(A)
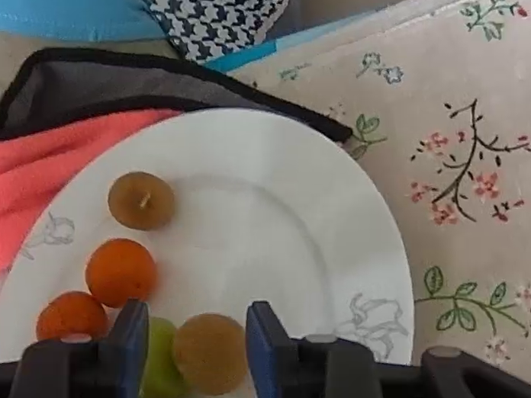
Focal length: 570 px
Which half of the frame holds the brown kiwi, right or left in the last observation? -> left
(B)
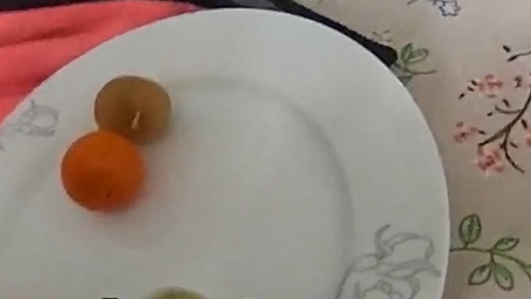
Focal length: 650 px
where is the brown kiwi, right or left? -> left
